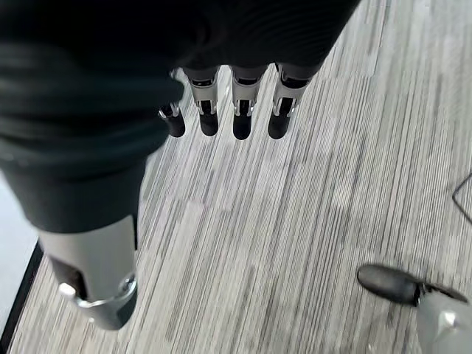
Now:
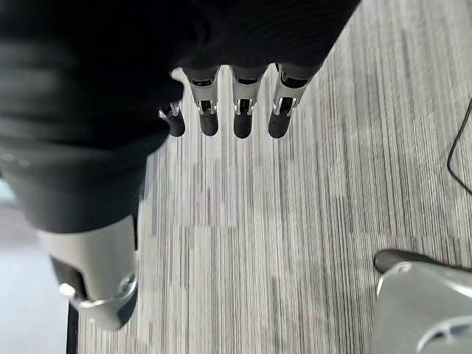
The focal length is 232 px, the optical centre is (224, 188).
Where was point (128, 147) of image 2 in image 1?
on the gripper
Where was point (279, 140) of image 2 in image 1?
[298, 139]
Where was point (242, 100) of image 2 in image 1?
on the gripper
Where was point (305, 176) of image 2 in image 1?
[313, 180]
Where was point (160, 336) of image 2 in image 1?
hidden
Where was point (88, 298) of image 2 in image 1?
on the gripper
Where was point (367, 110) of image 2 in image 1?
[390, 134]
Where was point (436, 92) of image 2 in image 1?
[457, 135]
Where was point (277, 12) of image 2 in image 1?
on the gripper
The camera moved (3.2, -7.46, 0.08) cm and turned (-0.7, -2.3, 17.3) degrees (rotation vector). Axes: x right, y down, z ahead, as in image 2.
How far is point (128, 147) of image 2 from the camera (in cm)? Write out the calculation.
Same point in image 1: it moves with the camera, so can't triangulate
Depth by eye ≈ 6.3 cm
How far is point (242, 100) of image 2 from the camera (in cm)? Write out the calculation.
Same point in image 1: it moves with the camera, so can't triangulate
Depth by eye ≈ 15.5 cm
